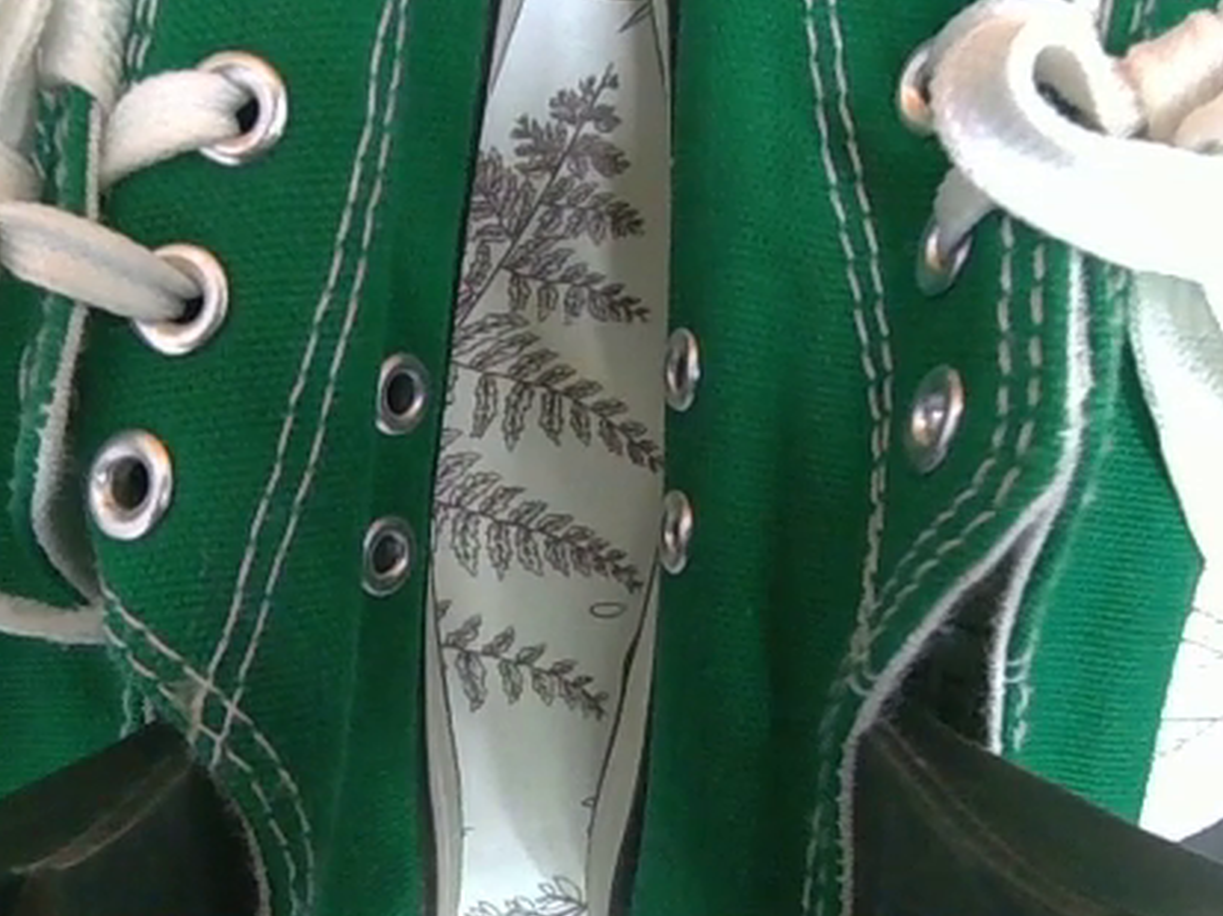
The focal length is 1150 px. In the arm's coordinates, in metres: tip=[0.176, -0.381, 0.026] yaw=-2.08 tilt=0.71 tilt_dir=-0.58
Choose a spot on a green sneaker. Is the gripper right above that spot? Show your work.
Green sneaker: at (199, 60)
Where the gripper would land: (543, 633)
Error right in the picture ≈ -0.032 m
Error up in the picture ≈ 0.067 m
Picture right, in the arm's axes = (cos(yaw), sin(yaw)) = (cos(-2.08), sin(-2.08)) = (-0.487, -0.873)
Picture up, in the arm's axes = (-sin(yaw), cos(yaw)) = (0.873, -0.487)
Move = error right × picture right + error up × picture up = -0.032 × (-0.487, -0.873) + 0.067 × (0.873, -0.487) = (0.074, -0.005) m
Target = tip + move = (0.176, -0.381) + (0.074, -0.005) = (0.250, -0.386) m
Distance to move = √(0.074² + (-0.005)²) = 0.074 m
Lined up (within 0.02 m)? 0.074 ≥ 0.02, so no
